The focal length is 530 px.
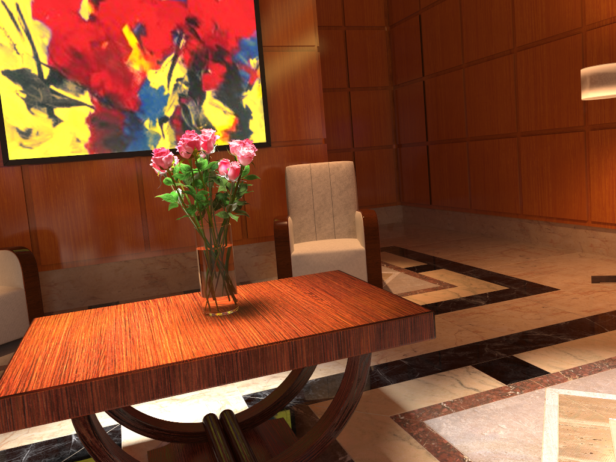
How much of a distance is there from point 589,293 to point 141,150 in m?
3.34

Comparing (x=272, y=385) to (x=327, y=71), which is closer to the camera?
(x=272, y=385)

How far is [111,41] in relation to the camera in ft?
13.1

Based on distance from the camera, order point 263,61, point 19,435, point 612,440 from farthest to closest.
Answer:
point 263,61, point 19,435, point 612,440

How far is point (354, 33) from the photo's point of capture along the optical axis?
708cm

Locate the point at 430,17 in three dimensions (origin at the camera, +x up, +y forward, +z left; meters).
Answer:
(2.28, 6.32, -1.45)

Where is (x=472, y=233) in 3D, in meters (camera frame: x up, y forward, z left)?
(-0.27, 6.10, -1.88)

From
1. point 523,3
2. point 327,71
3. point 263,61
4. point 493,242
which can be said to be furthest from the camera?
point 327,71

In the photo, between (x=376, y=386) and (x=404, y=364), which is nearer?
(x=376, y=386)

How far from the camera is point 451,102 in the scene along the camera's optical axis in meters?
6.12

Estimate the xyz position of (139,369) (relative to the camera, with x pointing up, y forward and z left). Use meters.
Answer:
(-0.39, 1.30, 0.41)

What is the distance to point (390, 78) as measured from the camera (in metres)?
7.33

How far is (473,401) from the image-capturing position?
212cm

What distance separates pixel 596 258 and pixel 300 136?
265cm

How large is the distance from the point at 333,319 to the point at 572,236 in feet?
12.8

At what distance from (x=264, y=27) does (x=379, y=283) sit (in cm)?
233

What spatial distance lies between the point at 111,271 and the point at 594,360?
3373 millimetres

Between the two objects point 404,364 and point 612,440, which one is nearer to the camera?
point 612,440

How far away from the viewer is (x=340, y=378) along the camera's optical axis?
244 cm

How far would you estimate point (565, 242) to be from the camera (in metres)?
4.82

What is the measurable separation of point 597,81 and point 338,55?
13.7 ft

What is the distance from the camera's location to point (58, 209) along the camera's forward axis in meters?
4.02

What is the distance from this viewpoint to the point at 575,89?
176 inches
